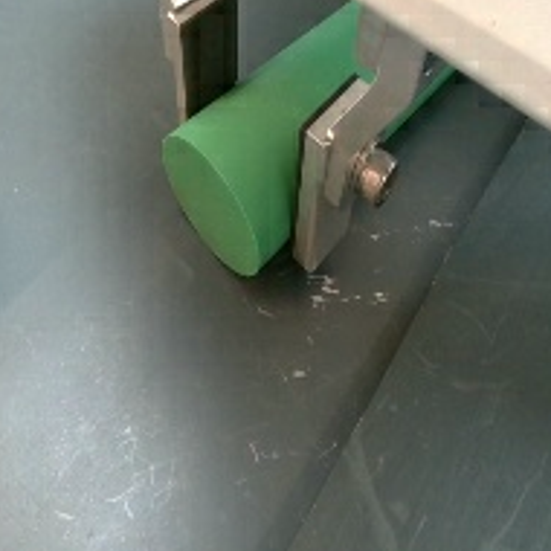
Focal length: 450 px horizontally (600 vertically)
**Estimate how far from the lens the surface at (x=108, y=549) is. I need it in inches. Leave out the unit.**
4.2

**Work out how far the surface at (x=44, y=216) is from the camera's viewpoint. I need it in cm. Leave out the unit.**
14.0

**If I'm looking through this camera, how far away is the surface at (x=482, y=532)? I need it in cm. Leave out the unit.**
8.8

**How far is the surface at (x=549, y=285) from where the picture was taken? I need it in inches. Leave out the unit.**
4.7

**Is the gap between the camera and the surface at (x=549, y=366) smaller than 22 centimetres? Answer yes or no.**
yes

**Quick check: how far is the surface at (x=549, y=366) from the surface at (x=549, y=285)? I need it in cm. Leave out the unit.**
2.2

